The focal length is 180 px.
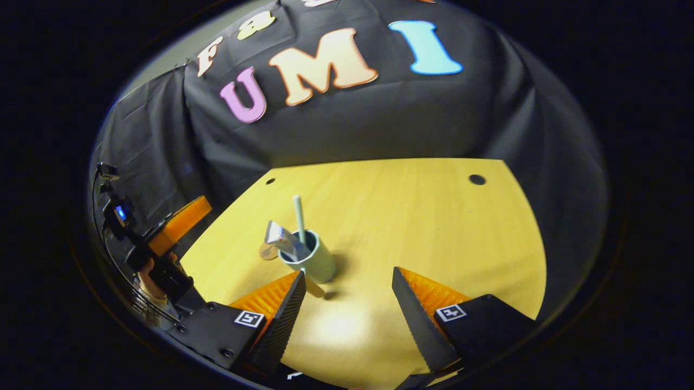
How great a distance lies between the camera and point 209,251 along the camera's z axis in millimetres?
460

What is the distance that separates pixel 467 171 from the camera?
0.440m

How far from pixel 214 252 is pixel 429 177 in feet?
2.520

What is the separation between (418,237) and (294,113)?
680mm

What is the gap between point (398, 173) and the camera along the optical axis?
0.544m

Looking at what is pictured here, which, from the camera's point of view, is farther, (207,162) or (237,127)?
(207,162)

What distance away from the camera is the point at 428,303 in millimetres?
82

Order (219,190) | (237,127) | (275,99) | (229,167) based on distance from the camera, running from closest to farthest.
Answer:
(275,99) < (237,127) < (229,167) < (219,190)

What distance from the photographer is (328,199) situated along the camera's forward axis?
0.536 m

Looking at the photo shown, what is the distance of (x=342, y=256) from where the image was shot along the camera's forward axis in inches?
13.50

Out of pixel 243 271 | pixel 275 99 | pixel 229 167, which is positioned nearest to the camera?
pixel 243 271

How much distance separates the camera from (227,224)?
0.575m

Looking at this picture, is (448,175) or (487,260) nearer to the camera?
(487,260)

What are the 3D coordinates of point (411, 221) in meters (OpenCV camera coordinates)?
(0.142, 0.054, 0.364)

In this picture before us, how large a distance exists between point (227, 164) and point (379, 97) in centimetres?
90.2

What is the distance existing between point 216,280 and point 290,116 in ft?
2.436

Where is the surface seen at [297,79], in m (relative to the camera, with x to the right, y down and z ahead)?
(-0.191, -0.534, 0.503)

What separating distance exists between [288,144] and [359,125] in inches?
13.77

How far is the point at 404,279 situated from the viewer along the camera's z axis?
0.386ft

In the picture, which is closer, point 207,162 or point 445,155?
point 445,155

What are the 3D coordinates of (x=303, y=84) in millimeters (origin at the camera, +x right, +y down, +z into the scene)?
(-168, -508, 516)

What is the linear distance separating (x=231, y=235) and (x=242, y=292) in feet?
0.908

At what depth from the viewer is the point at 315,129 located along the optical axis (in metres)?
0.653
